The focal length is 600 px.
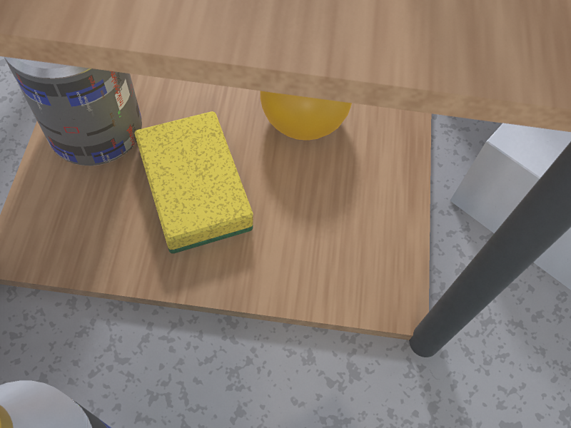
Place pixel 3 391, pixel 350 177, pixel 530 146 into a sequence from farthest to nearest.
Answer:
pixel 350 177
pixel 530 146
pixel 3 391

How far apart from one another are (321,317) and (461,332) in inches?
4.05

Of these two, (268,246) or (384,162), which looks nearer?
(268,246)

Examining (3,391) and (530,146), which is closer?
(3,391)

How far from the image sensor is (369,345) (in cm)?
42.4

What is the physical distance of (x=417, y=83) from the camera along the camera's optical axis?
0.195m

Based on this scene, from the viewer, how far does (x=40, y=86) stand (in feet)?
1.245

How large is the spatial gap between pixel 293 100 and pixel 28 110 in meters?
0.230

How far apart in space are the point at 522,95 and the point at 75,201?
1.143ft

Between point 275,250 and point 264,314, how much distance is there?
0.050 metres

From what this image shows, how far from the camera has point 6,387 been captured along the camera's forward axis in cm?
26.5

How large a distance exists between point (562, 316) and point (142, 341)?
30.4 cm

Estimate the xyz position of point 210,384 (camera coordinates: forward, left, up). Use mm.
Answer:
(405, 51, -115)

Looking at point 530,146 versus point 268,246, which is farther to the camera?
point 268,246

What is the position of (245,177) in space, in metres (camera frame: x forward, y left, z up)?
(0.469, 0.031, 0.029)

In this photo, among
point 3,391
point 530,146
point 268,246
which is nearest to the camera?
point 3,391

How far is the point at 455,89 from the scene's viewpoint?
195 millimetres

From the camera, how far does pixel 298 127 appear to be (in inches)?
17.61

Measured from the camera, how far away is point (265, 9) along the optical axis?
0.207 m

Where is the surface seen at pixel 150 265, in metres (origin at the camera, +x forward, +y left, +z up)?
(0.431, 0.097, -0.037)

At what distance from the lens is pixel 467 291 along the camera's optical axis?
31.7 cm

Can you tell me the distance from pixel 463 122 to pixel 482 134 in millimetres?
19

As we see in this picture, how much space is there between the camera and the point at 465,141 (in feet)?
1.673
